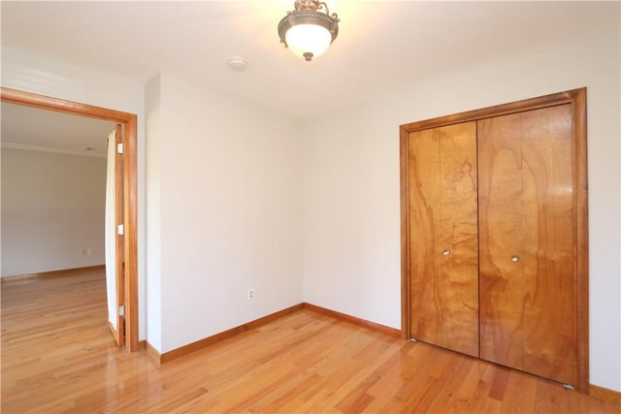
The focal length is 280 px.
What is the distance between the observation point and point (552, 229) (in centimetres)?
209

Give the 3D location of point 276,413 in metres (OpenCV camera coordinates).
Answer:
(-0.22, 1.32, 1.81)

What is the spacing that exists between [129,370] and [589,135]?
3.82 meters

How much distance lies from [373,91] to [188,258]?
2388 mm

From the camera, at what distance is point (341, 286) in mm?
3314

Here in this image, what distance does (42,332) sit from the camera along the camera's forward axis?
2.98 meters

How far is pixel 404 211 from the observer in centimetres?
277

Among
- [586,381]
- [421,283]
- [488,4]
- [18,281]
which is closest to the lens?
[488,4]

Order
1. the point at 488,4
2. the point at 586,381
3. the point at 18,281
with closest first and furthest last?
1. the point at 488,4
2. the point at 586,381
3. the point at 18,281

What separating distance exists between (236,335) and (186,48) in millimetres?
2614

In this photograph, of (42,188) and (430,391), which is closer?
(430,391)

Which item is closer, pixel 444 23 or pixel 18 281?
pixel 444 23

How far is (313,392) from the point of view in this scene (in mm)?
2016

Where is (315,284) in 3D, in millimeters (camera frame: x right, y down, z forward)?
(68, 982, 3582)

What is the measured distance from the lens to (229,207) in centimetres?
288

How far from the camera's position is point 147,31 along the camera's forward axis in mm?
1841

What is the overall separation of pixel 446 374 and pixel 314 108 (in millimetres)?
2871

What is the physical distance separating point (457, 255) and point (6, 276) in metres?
7.23

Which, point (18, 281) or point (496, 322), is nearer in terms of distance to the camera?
point (496, 322)

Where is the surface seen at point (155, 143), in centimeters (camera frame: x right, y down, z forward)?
(-135, -55, 247)

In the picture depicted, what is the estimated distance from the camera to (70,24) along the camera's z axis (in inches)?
69.9

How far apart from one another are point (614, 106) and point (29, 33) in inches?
153

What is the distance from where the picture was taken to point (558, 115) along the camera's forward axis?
2.07 m
